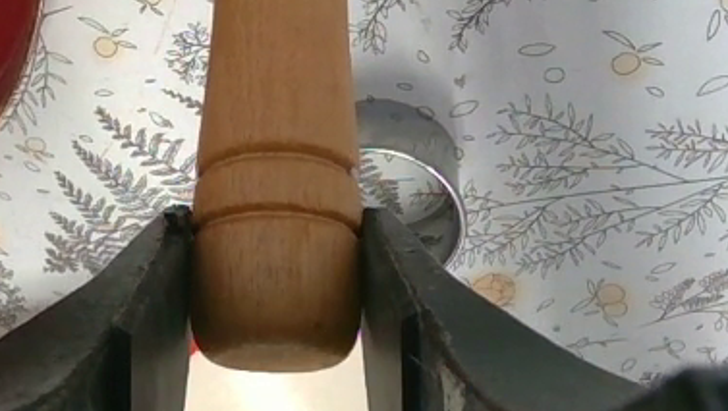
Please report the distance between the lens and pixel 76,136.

12.2 inches

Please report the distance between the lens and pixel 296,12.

5.5 inches

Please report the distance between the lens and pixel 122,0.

10.9 inches

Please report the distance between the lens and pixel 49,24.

11.2 inches

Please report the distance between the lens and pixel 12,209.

13.1 inches

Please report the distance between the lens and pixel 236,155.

5.3 inches

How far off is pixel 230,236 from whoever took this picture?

5.1 inches

